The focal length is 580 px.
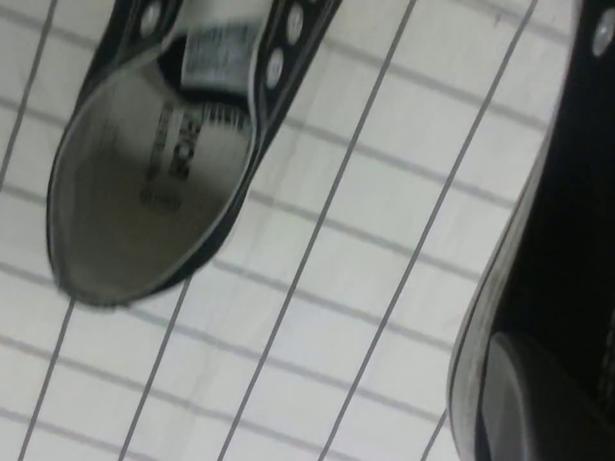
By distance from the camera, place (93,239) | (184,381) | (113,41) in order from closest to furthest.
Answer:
(113,41) < (93,239) < (184,381)

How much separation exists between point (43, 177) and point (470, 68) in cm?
19.9

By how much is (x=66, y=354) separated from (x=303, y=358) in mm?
118

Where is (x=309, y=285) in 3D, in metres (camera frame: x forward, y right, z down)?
(0.279, 0.001, 0.027)

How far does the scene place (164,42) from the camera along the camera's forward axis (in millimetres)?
181

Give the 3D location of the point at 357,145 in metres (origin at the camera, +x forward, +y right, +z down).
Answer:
(0.265, 0.023, -0.039)

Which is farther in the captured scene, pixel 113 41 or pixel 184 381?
pixel 184 381

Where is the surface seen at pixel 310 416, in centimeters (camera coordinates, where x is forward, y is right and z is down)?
(29.4, 0.1, 9.5)

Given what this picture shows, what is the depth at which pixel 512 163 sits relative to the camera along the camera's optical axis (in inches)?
10.46

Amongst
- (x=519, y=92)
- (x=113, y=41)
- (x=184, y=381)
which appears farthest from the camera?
(x=184, y=381)

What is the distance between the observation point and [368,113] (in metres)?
0.262

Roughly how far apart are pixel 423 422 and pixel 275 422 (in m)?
0.222

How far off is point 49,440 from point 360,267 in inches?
7.25

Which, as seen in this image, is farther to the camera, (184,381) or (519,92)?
(184,381)

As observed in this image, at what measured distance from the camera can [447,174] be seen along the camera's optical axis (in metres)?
0.267

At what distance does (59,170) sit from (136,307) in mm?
99

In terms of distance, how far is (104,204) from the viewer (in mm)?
245

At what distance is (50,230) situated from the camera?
0.667 ft

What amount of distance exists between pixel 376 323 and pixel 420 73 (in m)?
0.118

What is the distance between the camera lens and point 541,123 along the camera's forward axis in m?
0.262

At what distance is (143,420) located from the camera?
29.6 centimetres

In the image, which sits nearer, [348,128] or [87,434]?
[348,128]

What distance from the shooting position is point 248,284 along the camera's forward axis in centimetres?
28.0
